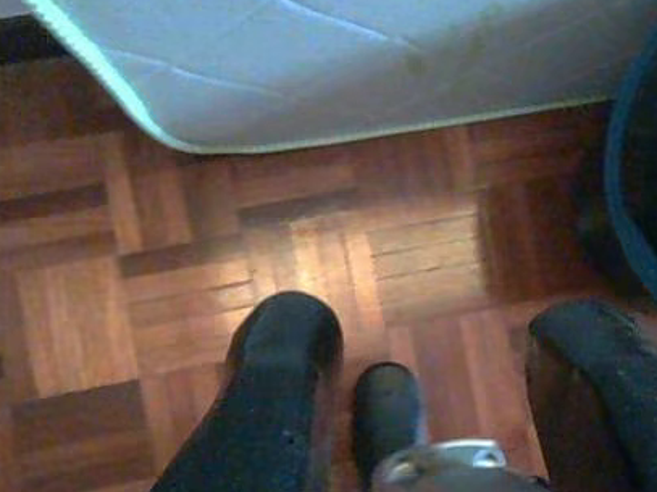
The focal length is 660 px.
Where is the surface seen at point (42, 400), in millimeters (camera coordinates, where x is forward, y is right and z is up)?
(643, -272, -149)

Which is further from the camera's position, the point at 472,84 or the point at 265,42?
the point at 472,84

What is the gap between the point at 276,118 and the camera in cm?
57.1

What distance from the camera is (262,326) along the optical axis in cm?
9.1

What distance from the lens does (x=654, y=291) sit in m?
0.48

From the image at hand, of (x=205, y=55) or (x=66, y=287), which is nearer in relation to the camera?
(x=205, y=55)

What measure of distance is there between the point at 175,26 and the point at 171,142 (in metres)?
0.20

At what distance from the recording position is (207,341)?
0.65 m

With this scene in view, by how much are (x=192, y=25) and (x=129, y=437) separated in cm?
40.7

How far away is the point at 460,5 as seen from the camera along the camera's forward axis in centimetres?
42.1

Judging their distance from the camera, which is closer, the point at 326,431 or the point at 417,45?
the point at 326,431

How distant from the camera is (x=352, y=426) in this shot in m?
0.62

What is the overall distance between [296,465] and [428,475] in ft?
0.98

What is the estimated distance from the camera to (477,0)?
16.51 inches

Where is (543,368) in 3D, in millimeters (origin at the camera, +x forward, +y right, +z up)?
(93, 31, -18)

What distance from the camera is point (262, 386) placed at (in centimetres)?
7.3

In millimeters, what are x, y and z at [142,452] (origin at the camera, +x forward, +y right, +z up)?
(633, -177, -199)

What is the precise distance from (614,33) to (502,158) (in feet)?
0.61

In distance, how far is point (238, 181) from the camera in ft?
2.17

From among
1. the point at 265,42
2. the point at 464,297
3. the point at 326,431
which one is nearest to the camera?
the point at 326,431

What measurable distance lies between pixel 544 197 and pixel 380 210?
16.7 cm

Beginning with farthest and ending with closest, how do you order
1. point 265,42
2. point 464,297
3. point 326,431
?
1. point 464,297
2. point 265,42
3. point 326,431

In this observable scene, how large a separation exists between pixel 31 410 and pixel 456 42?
1.666ft
